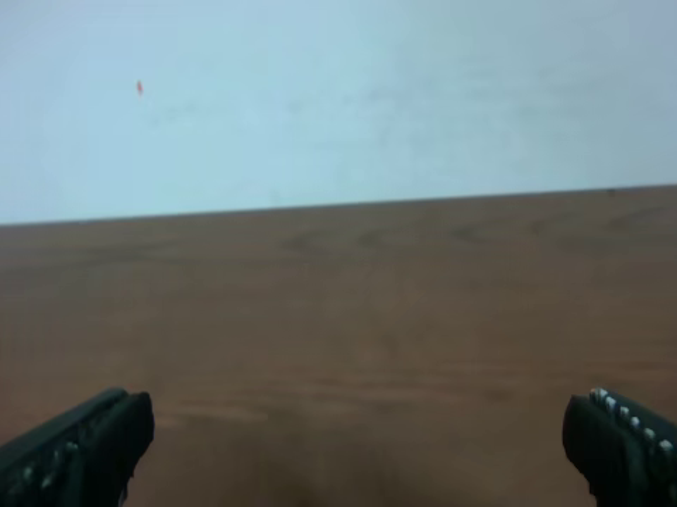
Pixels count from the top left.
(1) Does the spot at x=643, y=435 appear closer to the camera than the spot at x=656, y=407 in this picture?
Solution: Yes
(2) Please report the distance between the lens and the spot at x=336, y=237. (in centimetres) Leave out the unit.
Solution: 55.2
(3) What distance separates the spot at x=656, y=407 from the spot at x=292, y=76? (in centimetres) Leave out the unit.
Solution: 48.6
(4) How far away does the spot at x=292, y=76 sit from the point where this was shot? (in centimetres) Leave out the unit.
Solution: 54.6
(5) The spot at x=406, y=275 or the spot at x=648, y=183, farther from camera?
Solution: spot at x=648, y=183
